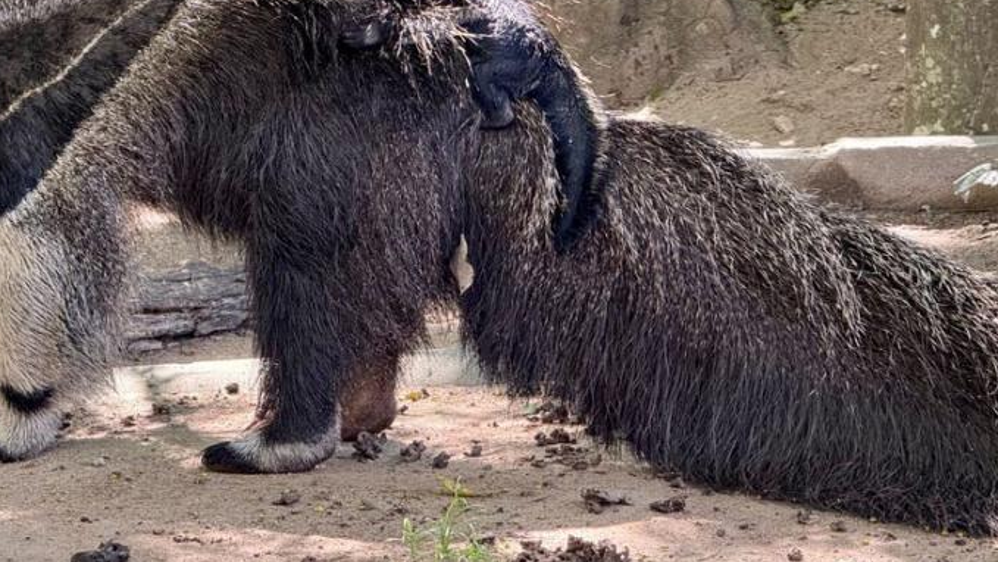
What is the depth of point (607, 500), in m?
5.16
